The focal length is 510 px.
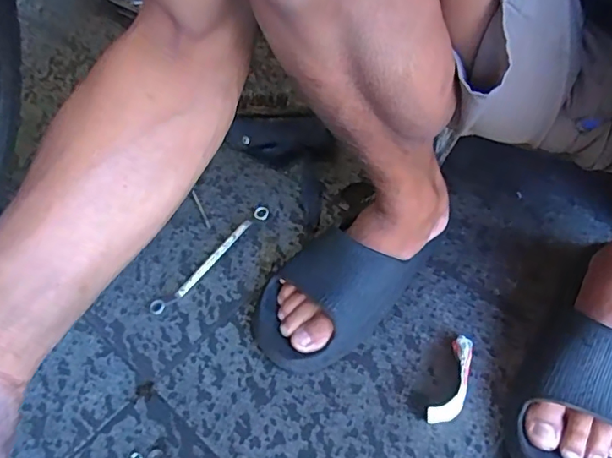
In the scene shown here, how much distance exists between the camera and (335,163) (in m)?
0.690

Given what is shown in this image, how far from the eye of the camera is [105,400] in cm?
49.4

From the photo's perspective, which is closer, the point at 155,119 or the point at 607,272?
the point at 155,119

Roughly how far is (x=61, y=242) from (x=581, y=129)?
1.353 ft

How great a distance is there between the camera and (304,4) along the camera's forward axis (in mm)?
255

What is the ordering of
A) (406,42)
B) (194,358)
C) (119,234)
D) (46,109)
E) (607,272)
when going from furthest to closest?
(46,109) → (194,358) → (607,272) → (119,234) → (406,42)

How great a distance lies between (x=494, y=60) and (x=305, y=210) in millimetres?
350

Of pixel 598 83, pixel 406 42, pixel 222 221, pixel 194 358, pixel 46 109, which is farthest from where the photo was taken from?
pixel 46 109

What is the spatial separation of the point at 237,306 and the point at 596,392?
347 millimetres

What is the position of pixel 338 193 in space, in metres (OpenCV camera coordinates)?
(0.042, -0.046, 0.657)

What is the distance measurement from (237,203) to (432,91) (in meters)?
0.375

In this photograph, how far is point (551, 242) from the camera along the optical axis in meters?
0.583

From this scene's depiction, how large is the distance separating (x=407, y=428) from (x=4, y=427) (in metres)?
0.321

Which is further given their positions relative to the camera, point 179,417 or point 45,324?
point 179,417

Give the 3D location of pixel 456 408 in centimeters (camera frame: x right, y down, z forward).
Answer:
(13.7, 16.3, 46.1)

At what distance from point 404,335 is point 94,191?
1.109 ft

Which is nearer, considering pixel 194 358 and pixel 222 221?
pixel 194 358

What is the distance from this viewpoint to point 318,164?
2.251 ft

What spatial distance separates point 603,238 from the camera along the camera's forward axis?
1.896 ft

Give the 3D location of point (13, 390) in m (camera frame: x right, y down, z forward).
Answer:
(-0.150, 0.083, 0.266)

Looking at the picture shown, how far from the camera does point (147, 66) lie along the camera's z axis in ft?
1.088

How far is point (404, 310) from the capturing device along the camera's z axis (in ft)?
1.767

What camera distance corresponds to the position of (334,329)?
1.623 feet
